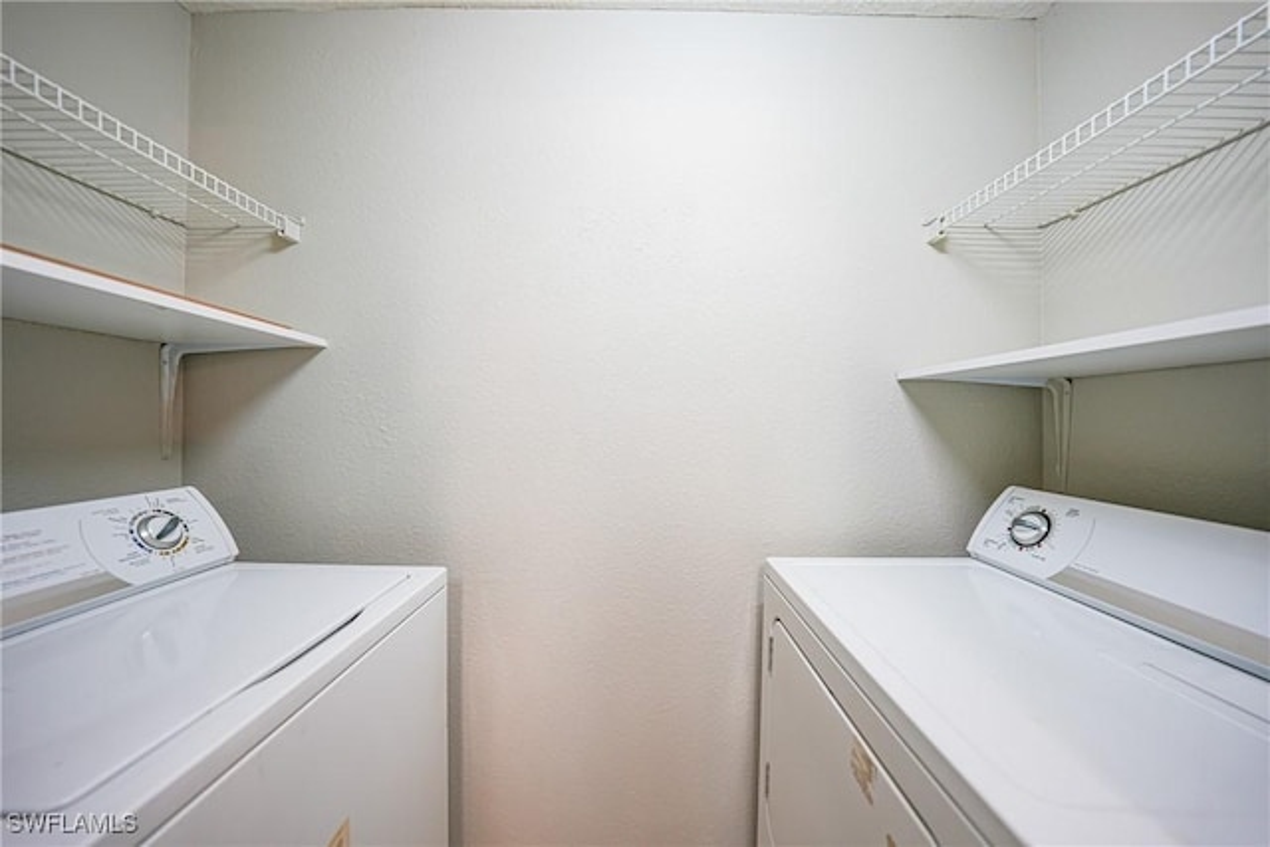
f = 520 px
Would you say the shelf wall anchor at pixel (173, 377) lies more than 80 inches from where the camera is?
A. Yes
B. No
B
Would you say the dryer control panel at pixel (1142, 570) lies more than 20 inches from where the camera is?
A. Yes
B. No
A
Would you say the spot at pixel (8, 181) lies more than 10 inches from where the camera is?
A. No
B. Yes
B
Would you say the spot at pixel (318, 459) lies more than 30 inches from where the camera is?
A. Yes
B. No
A
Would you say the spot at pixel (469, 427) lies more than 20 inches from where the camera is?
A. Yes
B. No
A
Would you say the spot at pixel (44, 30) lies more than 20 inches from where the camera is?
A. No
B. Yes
B
